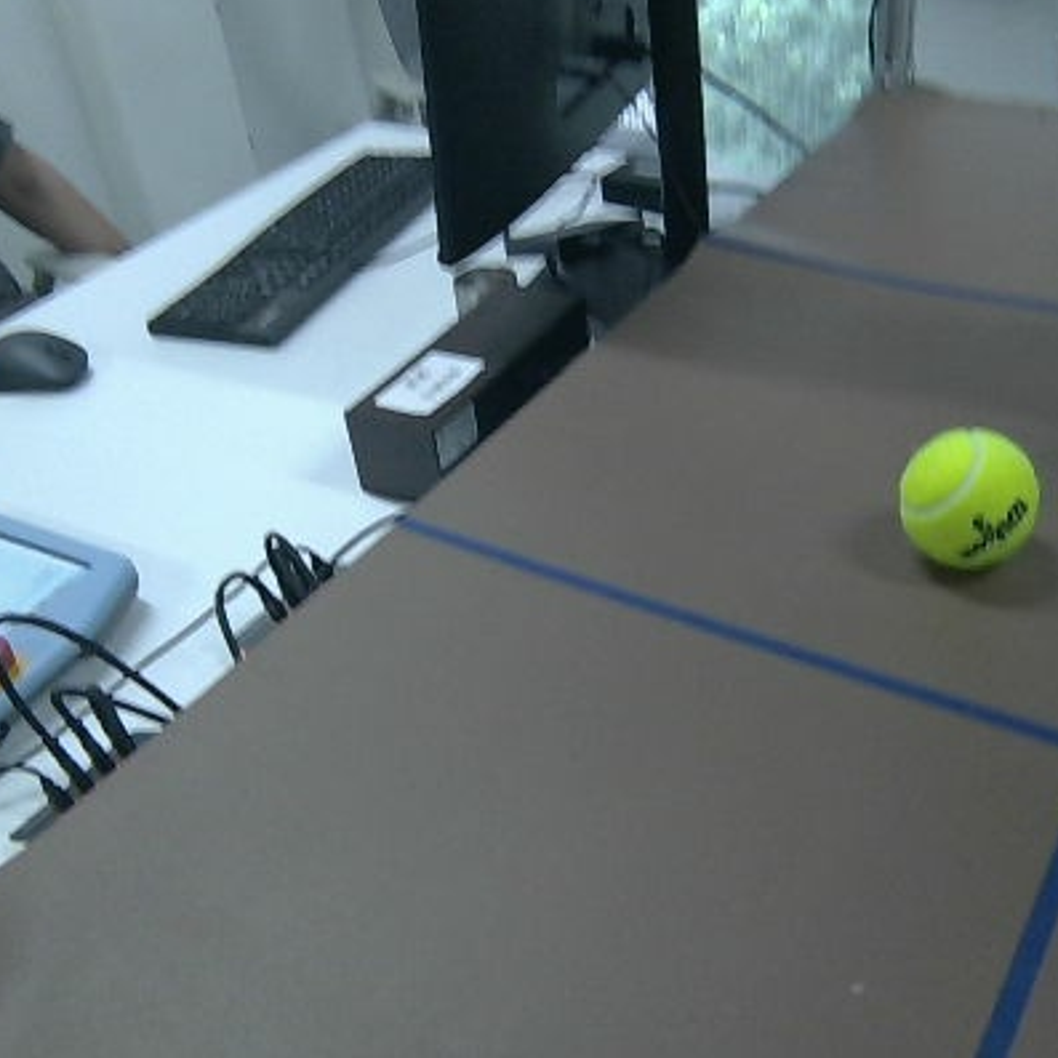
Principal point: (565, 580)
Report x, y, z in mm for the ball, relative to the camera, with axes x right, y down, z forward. (200, -48, 610)
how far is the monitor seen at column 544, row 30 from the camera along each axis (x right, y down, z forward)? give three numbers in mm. (-16, -424, 953)
